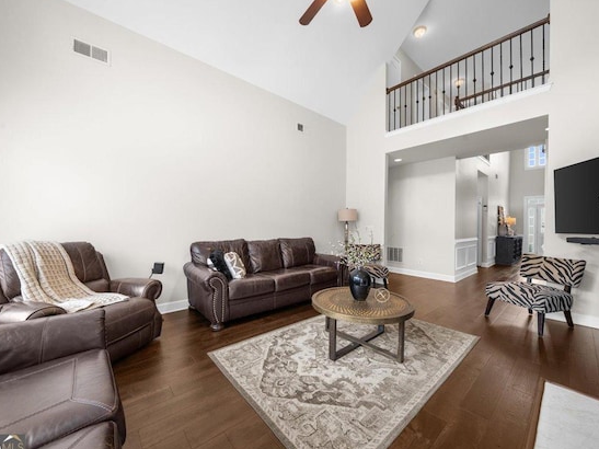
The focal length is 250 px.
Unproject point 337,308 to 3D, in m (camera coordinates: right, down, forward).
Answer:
(0.33, 0.72, 2.15)

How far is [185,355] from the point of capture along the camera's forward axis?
228 centimetres

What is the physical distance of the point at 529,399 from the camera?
1671 mm

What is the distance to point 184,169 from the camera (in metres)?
3.51

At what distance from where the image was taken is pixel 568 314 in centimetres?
283

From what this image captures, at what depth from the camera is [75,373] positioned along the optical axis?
1.21 meters

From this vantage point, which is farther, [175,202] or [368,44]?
[368,44]

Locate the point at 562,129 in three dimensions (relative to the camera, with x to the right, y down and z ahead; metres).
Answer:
(3.23, -1.16, 3.01)

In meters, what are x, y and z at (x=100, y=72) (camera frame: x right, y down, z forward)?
(-2.28, -1.74, 2.94)

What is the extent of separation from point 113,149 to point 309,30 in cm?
329

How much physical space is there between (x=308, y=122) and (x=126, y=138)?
312 centimetres

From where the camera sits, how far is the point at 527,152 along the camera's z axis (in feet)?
27.8

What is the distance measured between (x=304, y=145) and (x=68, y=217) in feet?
12.1

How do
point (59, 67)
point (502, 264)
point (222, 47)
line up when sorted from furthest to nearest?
point (502, 264)
point (222, 47)
point (59, 67)

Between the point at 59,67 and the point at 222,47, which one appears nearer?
the point at 59,67

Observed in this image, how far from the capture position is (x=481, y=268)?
20.7 feet

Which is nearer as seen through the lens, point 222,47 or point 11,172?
point 11,172

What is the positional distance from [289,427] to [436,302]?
9.90ft

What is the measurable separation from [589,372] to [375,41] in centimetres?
528

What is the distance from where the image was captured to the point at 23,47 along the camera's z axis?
255cm

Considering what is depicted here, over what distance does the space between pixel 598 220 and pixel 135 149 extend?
5247 millimetres

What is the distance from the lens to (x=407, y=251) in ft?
18.6

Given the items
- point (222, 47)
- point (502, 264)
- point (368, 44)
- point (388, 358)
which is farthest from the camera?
point (502, 264)
